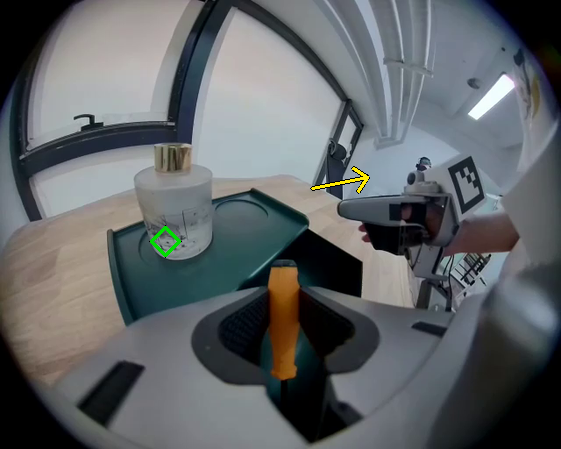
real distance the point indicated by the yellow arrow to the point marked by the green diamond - 273.3cm
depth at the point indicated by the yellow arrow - 206.2cm
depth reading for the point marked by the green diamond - 8.5cm
